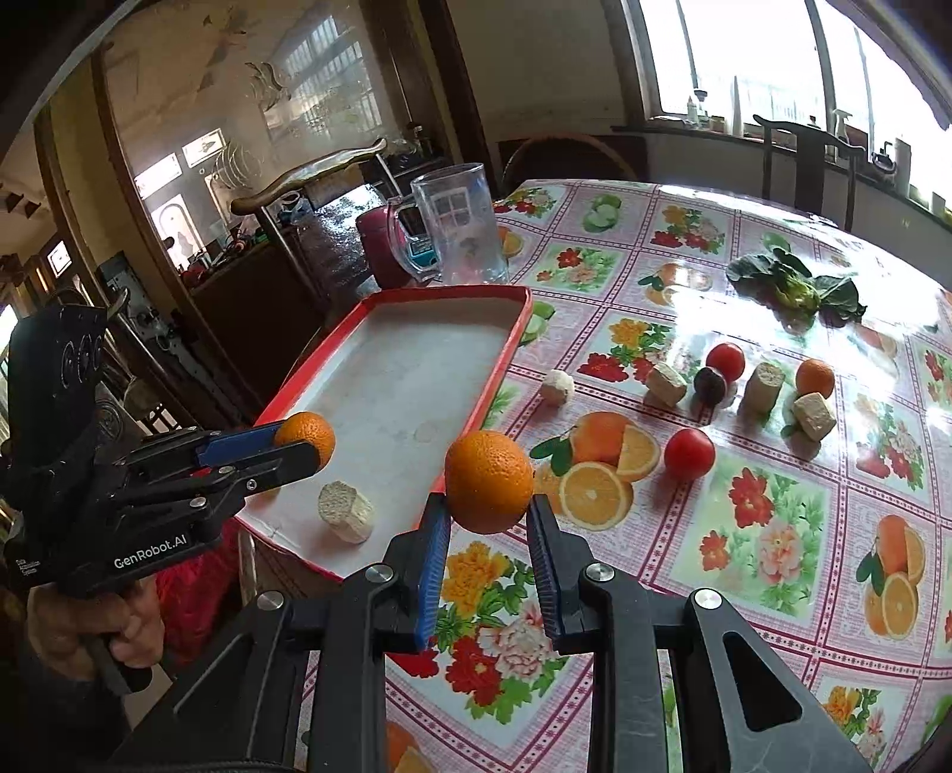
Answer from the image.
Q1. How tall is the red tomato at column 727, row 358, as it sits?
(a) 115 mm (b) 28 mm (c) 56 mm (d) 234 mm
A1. b

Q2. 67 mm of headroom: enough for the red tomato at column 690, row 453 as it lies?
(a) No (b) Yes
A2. b

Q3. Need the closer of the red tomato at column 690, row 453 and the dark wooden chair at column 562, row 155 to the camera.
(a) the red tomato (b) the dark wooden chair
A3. a

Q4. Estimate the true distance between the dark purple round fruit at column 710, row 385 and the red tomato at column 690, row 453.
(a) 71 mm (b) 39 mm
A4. a

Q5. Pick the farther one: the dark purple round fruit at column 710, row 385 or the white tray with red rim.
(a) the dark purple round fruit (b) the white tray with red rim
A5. b

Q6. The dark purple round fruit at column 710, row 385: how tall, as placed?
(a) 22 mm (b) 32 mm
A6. a

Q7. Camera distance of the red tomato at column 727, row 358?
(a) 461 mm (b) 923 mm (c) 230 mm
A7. c

